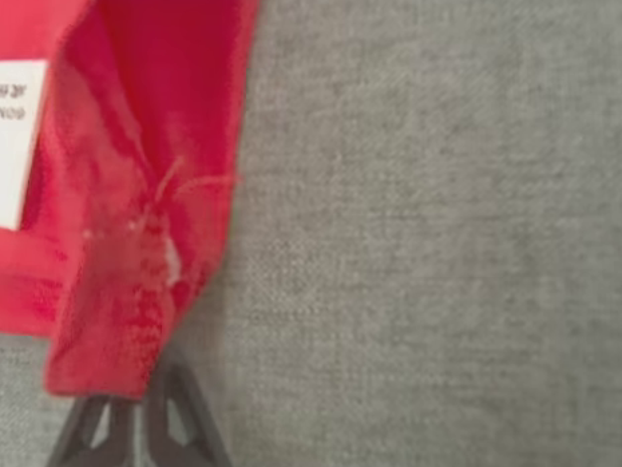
### what's the real distance the spot at [617, 163] to the spot at [400, 244]
A. 1.8 centimeters
B. 2.9 centimeters
B. 2.9 centimeters

### How long would a straight line from the spot at [262, 107] to the spot at [368, 380] be?
A. 5.1 centimeters
B. 2.8 centimeters
A. 5.1 centimeters

### Say the depth of the spot at [400, 244].
A. 15.2 centimeters
B. 10.4 centimeters
B. 10.4 centimeters

